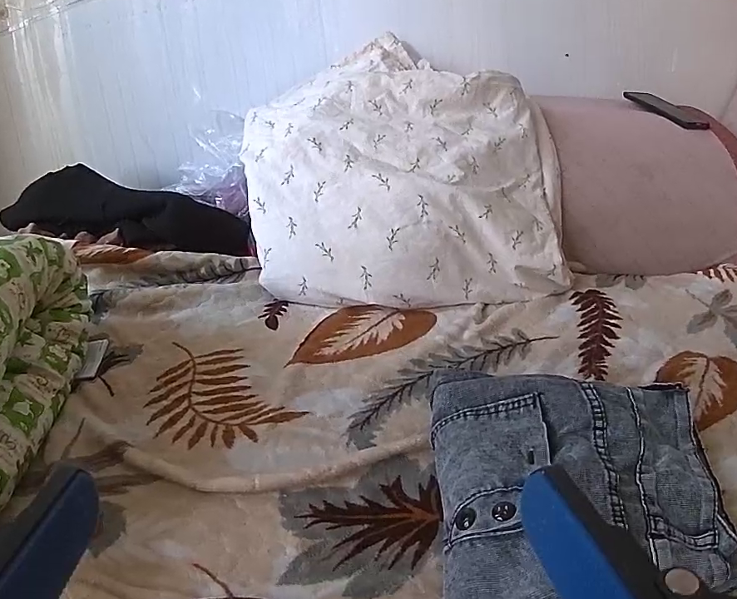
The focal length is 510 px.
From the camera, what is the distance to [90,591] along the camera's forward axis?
255 mm

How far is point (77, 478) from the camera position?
90mm

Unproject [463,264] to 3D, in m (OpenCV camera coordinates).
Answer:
(0.110, -0.040, 0.582)

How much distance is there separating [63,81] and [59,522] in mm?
1080

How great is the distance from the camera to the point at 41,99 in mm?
869

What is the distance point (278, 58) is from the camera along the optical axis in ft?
2.776

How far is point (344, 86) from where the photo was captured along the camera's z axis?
2.124ft

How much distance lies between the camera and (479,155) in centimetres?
60.2

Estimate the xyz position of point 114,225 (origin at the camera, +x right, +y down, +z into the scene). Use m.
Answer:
(-0.358, -0.108, 0.659)

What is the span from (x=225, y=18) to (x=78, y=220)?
0.457 m

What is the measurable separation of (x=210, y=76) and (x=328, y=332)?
23.58 inches

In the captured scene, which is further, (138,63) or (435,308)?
(138,63)

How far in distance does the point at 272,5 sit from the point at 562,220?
24.17 inches

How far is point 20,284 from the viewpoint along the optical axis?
1.254ft

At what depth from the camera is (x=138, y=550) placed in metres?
0.304

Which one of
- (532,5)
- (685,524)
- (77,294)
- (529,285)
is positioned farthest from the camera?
(532,5)

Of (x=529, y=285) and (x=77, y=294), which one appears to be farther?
(x=529, y=285)

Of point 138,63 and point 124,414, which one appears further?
point 138,63

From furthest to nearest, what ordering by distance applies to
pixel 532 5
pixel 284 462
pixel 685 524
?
pixel 532 5
pixel 284 462
pixel 685 524

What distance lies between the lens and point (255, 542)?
32.1cm

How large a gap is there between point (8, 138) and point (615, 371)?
1221 mm

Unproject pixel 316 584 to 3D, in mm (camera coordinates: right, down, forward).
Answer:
(-29, 181, 289)

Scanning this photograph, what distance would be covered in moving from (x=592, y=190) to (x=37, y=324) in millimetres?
702
